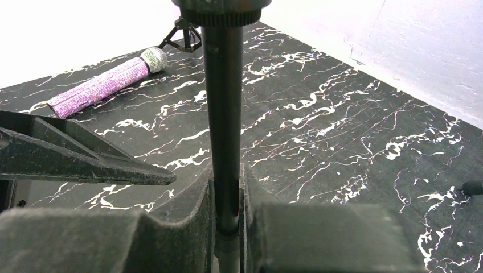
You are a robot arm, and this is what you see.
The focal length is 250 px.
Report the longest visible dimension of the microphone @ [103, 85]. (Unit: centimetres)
23 centimetres
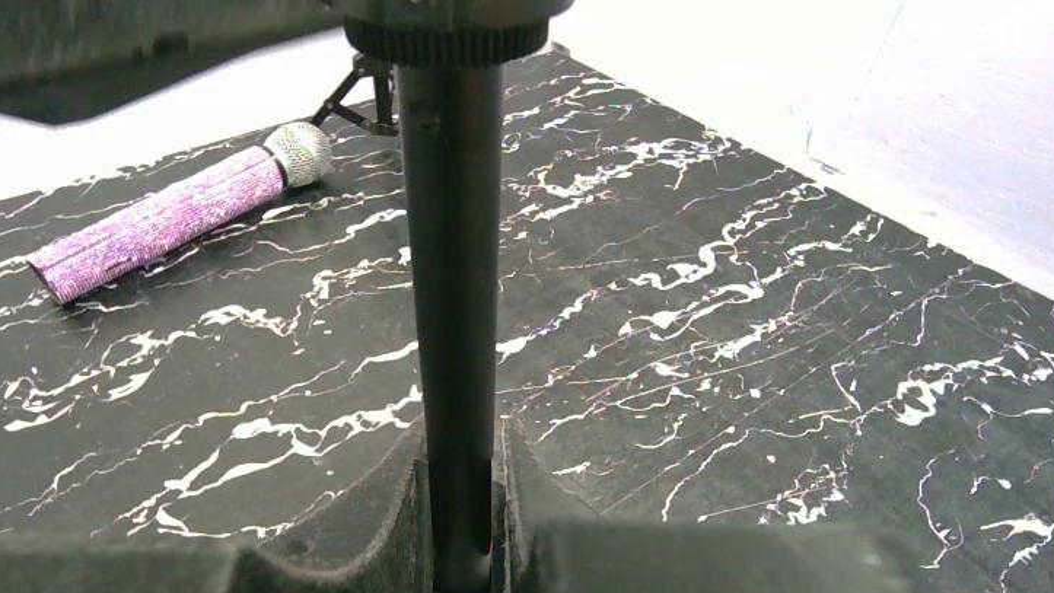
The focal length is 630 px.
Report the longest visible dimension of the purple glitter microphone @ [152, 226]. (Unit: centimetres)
23 centimetres
